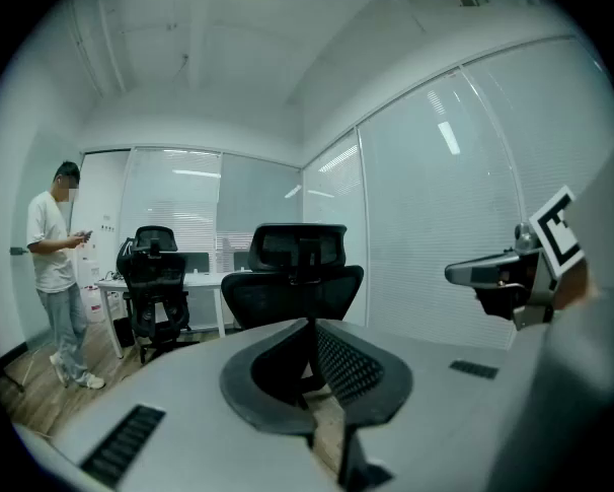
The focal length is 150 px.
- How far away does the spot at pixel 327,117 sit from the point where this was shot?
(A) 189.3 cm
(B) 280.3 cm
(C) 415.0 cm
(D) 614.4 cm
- A
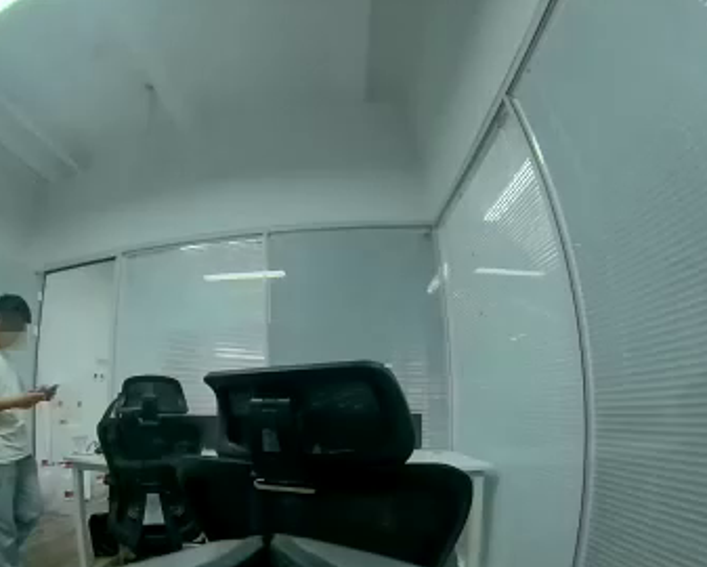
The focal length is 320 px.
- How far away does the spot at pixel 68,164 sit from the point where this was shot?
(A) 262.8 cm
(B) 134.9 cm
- A
